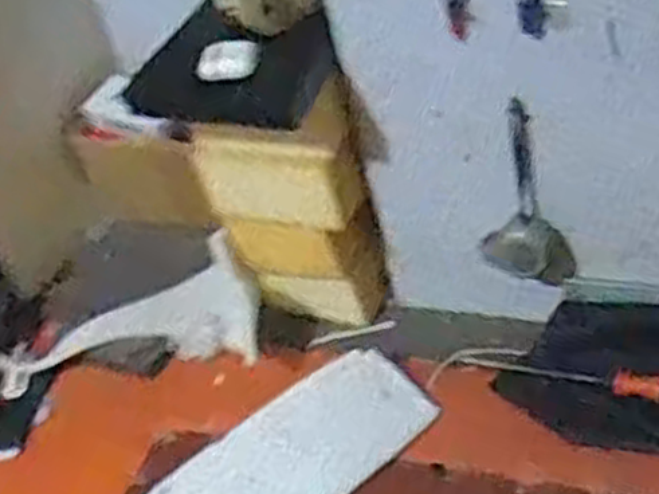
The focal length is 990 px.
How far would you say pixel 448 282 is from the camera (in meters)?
1.09

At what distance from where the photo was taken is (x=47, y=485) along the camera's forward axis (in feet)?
3.57

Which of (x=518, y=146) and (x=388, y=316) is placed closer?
(x=518, y=146)

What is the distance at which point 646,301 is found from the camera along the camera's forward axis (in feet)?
3.34

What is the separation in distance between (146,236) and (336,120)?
0.38 meters

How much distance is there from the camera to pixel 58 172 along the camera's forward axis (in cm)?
131.7

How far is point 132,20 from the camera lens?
1.29m

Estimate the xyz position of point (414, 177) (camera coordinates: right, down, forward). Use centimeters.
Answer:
(8.8, -7.1, 100.9)

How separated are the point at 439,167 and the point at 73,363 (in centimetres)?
47.4

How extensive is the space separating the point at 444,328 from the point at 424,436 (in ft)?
0.59

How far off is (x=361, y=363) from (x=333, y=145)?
0.783 feet

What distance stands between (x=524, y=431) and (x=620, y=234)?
0.731 feet

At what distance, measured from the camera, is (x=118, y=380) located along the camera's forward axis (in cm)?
114.4

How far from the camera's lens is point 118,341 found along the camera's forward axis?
3.846 ft

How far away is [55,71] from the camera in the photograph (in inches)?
52.59

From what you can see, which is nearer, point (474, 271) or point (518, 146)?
point (518, 146)

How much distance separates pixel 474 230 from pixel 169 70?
13.17 inches

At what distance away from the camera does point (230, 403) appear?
109.9cm

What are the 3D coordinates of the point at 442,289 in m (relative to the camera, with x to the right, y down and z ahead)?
(0.128, 0.046, 1.099)

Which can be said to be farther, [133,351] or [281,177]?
[133,351]

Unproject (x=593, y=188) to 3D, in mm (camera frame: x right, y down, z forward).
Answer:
(261, -58, 949)
